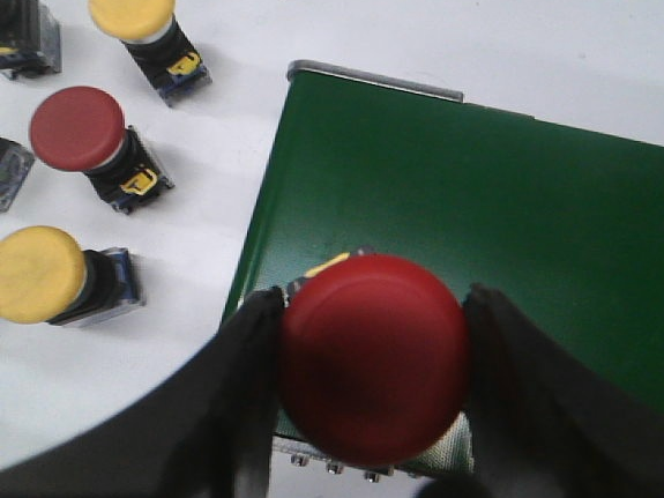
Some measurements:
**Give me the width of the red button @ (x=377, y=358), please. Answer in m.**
0.036 meters

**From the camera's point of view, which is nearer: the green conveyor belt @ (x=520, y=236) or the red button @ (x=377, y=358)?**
The red button

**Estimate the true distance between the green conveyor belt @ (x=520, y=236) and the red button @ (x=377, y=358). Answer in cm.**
14.8 centimeters

